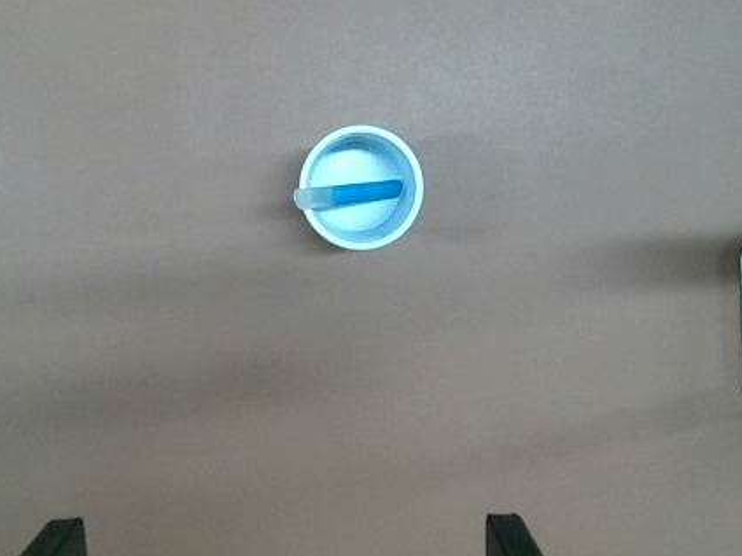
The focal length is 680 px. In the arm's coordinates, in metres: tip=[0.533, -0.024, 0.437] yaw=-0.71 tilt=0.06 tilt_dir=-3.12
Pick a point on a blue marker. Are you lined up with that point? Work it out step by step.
Blue marker: at (366, 193)
Spot straight below the gripper: (335, 271)
Error right in the image ≈ 0.027 m
Error up in the image ≈ 0.070 m
Image right, in the arm's axes = (cos(yaw), sin(yaw)) = (cos(-0.71), sin(-0.71)) = (0.758, -0.652)
Image up, in the arm's axes = (-sin(yaw), cos(yaw)) = (0.652, 0.758)
Move = error right × image right + error up × image up = 0.027 × (0.758, -0.652) + 0.070 × (0.652, 0.758) = (0.066, 0.035) m
New position = tip + move = (0.533, -0.024) + (0.066, 0.035) = (0.599, 0.011) m
Length of the move = √(0.066² + 0.035²) = 0.075 m
Lined up (within 0.02 m)? 0.075 ≥ 0.02, so no
